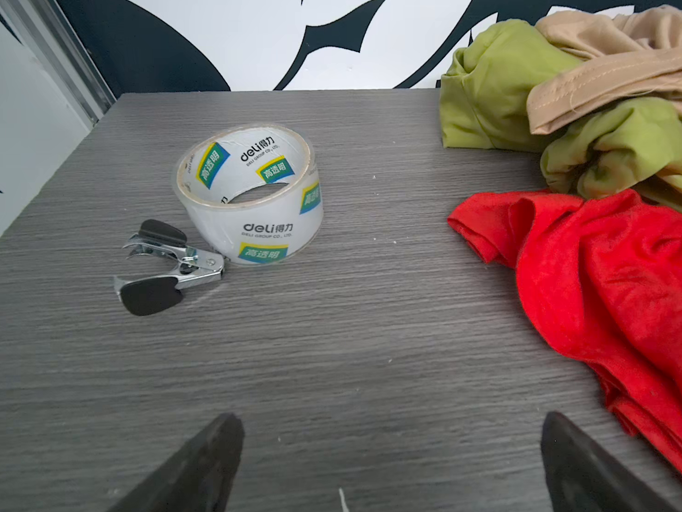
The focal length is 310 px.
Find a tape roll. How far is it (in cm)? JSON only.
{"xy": [251, 157], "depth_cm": 23.9}
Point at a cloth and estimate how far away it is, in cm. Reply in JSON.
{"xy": [509, 58], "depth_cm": 23.2}
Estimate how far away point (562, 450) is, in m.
0.08
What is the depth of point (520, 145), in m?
0.28
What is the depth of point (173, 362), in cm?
17.1
